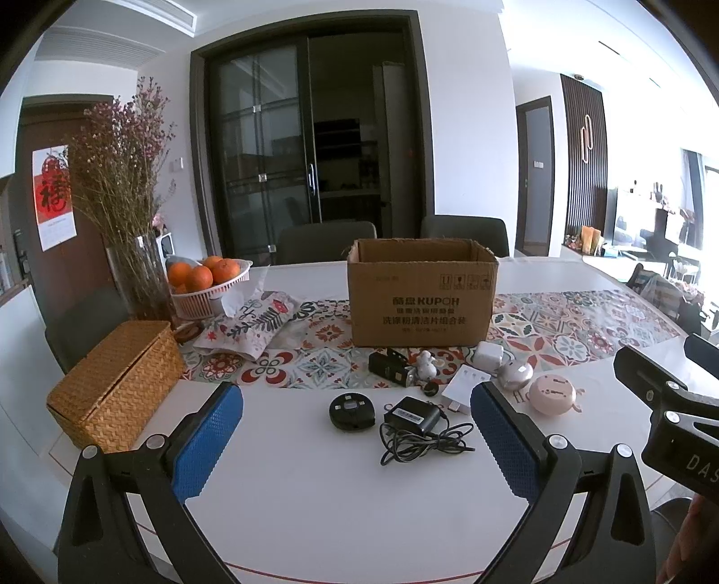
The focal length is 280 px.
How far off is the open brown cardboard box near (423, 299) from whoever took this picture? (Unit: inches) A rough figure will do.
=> 16
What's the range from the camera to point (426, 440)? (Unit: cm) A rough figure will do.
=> 26
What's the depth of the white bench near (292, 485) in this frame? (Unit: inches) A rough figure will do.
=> 10
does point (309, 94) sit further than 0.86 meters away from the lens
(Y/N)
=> Y
